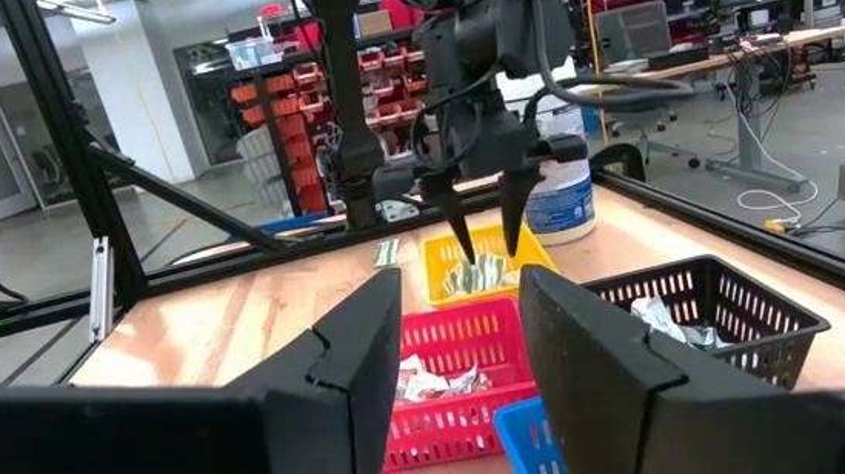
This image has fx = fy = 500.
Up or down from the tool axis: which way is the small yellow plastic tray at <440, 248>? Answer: down
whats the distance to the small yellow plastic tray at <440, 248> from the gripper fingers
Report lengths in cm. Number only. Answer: 42.8
